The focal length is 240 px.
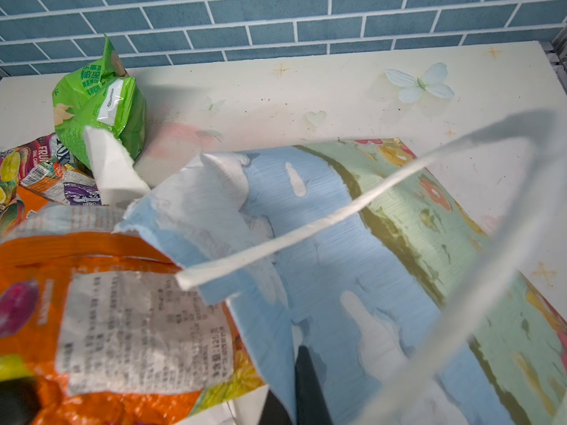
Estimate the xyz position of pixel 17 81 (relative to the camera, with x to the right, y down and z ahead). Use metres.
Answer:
(-0.611, -0.280, 0.574)

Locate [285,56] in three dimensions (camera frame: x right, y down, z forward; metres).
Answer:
(0.005, -0.302, 0.507)

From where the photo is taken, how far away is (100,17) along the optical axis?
0.473 m

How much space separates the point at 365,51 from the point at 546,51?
1.057ft

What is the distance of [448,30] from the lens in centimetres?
44.6

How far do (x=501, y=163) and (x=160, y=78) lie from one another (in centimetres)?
62.5

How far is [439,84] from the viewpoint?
414 mm

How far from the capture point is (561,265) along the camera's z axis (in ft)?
0.903

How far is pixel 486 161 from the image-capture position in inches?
13.53

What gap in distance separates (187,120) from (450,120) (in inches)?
17.66

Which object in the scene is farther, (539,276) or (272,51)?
(272,51)

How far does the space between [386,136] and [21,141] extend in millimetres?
688

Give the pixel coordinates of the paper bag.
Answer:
(332, 294)

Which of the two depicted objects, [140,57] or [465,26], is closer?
[465,26]

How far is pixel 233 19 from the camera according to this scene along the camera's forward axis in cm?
45.7

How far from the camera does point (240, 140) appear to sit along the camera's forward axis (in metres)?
0.416

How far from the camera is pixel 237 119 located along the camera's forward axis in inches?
17.18

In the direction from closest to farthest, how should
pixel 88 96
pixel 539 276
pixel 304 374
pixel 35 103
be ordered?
pixel 304 374 < pixel 539 276 < pixel 88 96 < pixel 35 103
